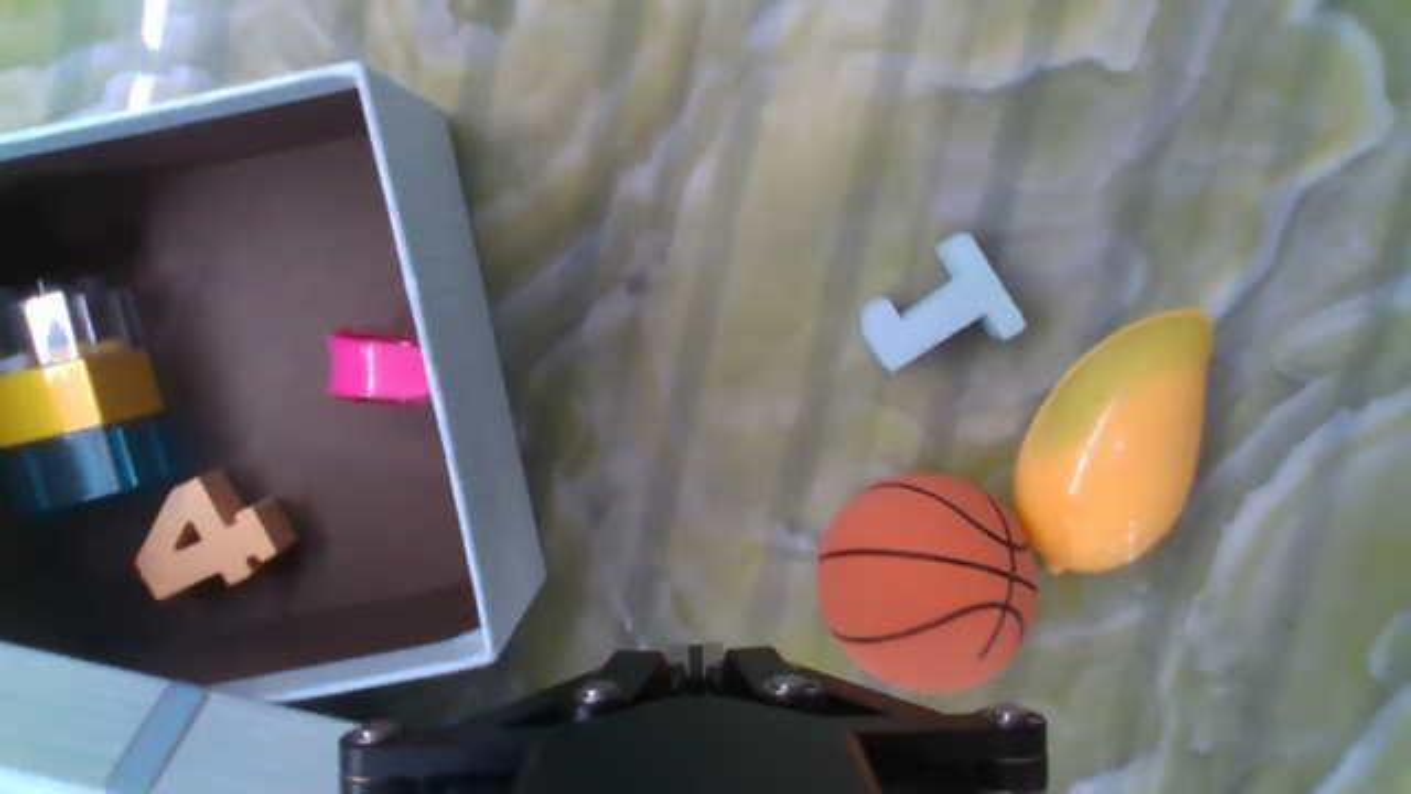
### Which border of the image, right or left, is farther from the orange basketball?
left

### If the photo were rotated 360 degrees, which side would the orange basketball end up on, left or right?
right

